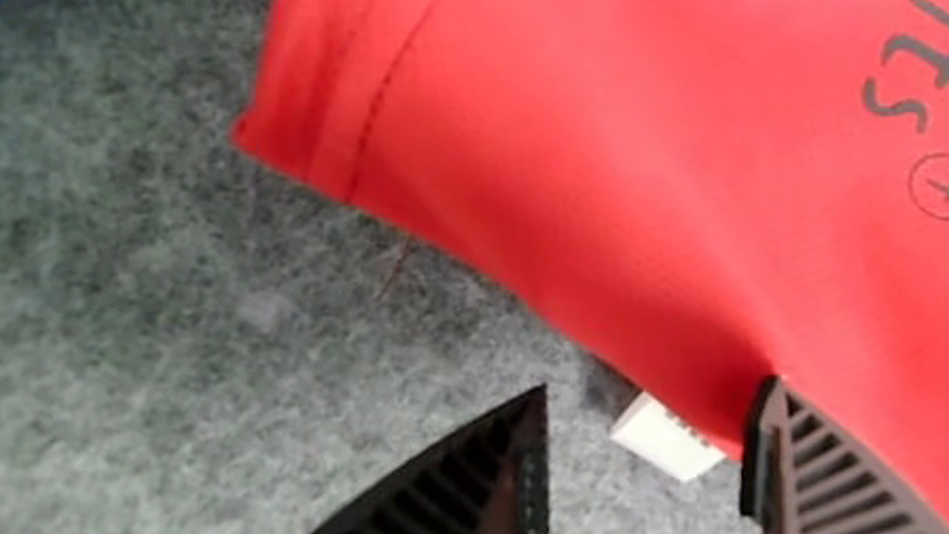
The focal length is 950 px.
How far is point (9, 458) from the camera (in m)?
0.135
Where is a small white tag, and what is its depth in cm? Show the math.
Location: (664, 433)
Opposite edges: (625, 412), (701, 473)
Apparent size = √((701 - 625)² + (473 - 412)²) = 97 px
True size ≈ 1.6 cm
Depth = focal length × true size / apparent size = 950 × 1.6 / 97 = 15.7 cm
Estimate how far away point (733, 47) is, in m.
0.144
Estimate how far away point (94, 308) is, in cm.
13.8
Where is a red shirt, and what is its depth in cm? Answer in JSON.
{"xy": [808, 83], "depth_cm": 14.6}
